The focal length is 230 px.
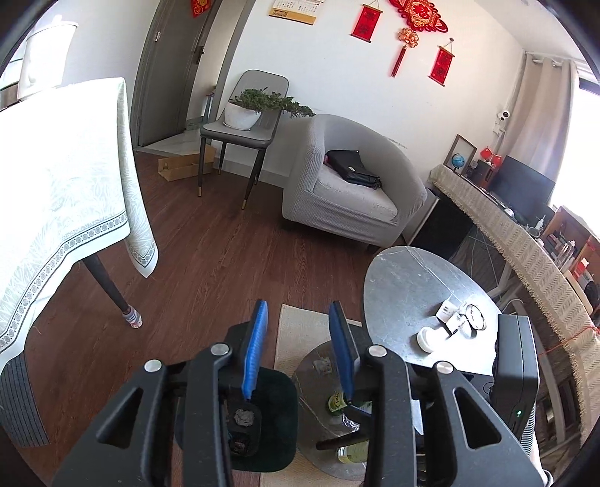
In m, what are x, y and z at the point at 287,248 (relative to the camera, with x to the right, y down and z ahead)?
(-0.055, -0.001, 1.211)

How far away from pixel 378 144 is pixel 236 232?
107.2cm

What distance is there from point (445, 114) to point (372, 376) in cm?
194.8

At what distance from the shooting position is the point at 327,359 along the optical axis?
631 millimetres

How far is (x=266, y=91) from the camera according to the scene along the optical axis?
3.963 feet

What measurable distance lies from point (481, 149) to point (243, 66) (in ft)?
6.551

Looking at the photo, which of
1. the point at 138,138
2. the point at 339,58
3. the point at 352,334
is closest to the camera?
the point at 352,334

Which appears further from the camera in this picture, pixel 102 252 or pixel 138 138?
pixel 138 138

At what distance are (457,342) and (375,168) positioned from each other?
129.1 centimetres

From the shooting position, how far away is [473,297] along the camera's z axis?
42.6cm

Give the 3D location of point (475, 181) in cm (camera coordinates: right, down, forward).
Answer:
(144.2, -54.3, 140.5)

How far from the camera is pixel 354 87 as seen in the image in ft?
4.152

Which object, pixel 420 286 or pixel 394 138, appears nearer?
pixel 420 286

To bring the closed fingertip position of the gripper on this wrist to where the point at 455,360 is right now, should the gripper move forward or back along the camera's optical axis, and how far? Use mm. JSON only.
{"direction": "forward", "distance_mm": 131}

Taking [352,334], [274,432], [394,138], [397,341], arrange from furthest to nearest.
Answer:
[394,138], [274,432], [397,341], [352,334]

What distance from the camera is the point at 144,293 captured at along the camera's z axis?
717 mm

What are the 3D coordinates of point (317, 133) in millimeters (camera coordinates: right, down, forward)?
(95, -559, 1018)

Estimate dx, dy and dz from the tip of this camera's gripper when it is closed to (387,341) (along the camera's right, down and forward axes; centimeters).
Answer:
(11.4, 8.4, 13.0)

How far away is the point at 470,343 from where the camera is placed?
299 millimetres

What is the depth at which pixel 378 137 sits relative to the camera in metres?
1.380

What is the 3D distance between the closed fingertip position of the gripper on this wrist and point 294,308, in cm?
81.6

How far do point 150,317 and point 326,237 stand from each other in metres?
1.056

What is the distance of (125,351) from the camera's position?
1.740 ft

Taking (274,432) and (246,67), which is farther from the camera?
(246,67)

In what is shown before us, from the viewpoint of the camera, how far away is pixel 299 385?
543 mm

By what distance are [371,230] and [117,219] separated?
1158mm

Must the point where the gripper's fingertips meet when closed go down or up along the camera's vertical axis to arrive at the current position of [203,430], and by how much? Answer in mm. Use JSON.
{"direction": "down", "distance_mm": 17}
